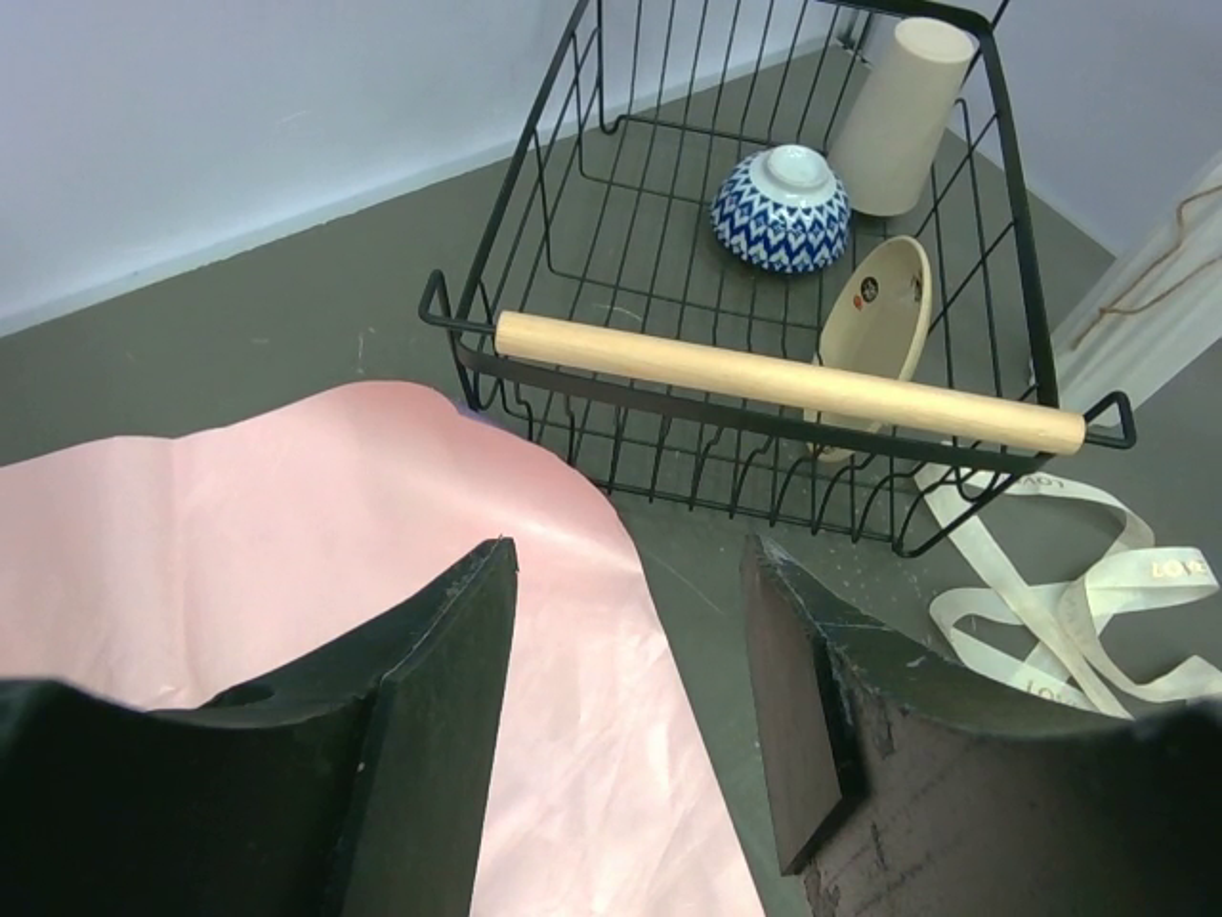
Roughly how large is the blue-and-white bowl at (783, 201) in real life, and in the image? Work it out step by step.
True span ≈ 10.6 cm
Edge pixels: (713, 209), (848, 209)
Span in the image = 848 − 713 = 135 px
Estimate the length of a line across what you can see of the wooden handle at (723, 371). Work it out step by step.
True span ≈ 24.6 cm
Edge pixels: (497, 331), (1084, 436)
Span in the image = √((1084 − 497)² + (436 − 331)²) = 596 px
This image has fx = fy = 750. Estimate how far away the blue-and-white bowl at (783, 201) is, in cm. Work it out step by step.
Depth = focal length × true span ÷ span in the image = 750 × 10.6 ÷ 135 = 58.9 cm
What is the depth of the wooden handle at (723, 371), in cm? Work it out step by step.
Depth = focal length × true span ÷ span in the image = 750 × 24.6 ÷ 596 = 31.0 cm
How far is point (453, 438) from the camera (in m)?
0.446
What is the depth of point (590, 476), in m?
0.497
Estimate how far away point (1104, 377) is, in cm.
52.4
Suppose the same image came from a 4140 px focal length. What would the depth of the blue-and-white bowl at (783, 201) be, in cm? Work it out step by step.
Depth = focal length × true span ÷ span in the image = 4140 × 10.6 ÷ 135 = 325.1 cm
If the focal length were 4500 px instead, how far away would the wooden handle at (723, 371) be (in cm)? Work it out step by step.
Depth = focal length × true span ÷ span in the image = 4500 × 24.6 ÷ 596 = 185.7 cm
